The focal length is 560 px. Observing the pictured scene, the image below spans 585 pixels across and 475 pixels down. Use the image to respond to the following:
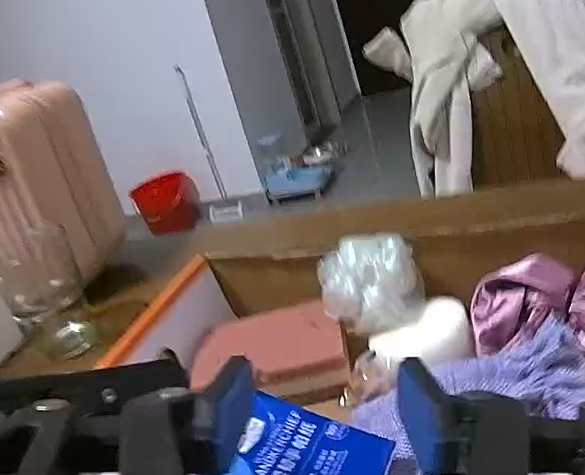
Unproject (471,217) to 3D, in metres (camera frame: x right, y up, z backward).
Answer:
(0.166, 0.019, -0.504)

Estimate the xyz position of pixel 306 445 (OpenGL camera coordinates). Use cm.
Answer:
(0.6, -9.2, -23.6)

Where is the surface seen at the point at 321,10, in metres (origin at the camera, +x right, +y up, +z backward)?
(0.209, 1.779, -4.163)

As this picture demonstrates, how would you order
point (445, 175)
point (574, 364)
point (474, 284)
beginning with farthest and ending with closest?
point (445, 175), point (474, 284), point (574, 364)

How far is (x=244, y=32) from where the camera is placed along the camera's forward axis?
292.4 centimetres

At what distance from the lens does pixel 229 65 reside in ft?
8.975

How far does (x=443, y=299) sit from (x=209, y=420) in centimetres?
25.9

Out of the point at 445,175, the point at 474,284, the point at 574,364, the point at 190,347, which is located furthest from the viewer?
the point at 445,175

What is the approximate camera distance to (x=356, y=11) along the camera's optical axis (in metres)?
4.389

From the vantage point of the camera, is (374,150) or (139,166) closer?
(139,166)

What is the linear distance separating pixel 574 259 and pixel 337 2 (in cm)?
454.6

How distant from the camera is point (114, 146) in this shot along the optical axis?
3046mm

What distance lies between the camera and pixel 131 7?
263.8 centimetres

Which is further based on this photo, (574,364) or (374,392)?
(374,392)

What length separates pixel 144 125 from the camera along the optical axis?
2.936 metres

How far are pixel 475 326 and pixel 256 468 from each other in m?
0.151

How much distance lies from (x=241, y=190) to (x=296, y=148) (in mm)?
599

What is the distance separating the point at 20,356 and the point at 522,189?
1.746ft

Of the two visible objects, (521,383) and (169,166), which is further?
(169,166)

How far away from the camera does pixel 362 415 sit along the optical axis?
290 millimetres

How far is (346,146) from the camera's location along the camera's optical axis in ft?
11.723

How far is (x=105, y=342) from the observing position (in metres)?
0.495

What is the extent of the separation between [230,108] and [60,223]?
2304mm
